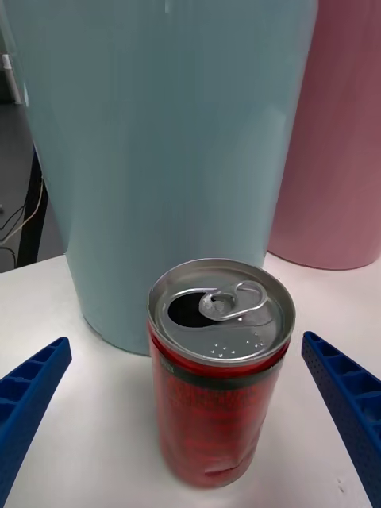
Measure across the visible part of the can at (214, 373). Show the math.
Real span ~ 4.4 cm
Opposite edges: (153, 373), (278, 373)
Span in pixels = 278 - 153 = 125 px
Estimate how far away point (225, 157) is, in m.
0.136
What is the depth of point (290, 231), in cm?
29.0
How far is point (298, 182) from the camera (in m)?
0.262
